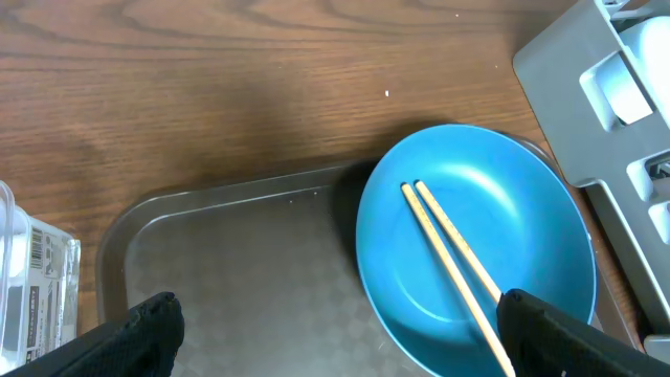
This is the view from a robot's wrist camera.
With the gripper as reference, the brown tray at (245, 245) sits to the left.
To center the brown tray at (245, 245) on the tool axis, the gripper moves 2.8 in left and 3.3 in down.
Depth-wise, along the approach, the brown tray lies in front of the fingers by 5.8 in.
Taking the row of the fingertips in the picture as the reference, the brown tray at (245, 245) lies above it.
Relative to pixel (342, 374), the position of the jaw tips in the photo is higher.
